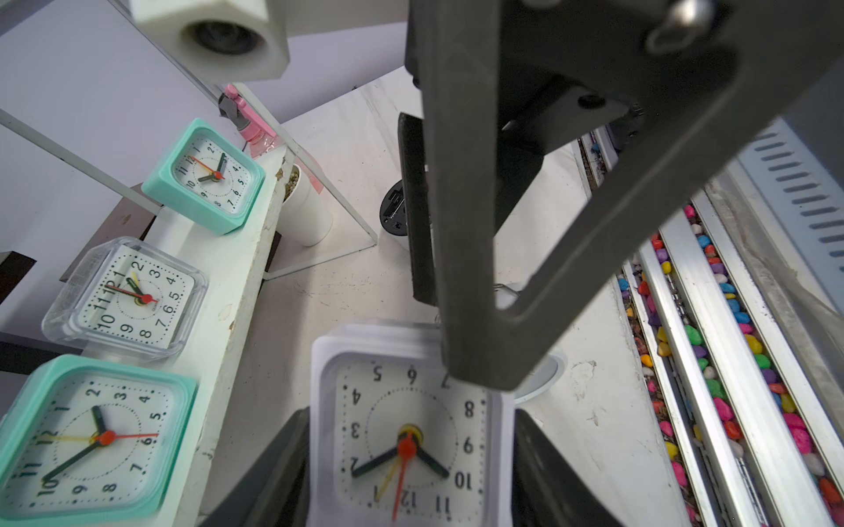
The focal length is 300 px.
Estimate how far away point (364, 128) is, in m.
0.566
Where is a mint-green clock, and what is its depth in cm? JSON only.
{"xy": [206, 180], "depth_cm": 22.4}
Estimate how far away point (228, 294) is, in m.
0.202
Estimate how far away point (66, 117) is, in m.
0.477
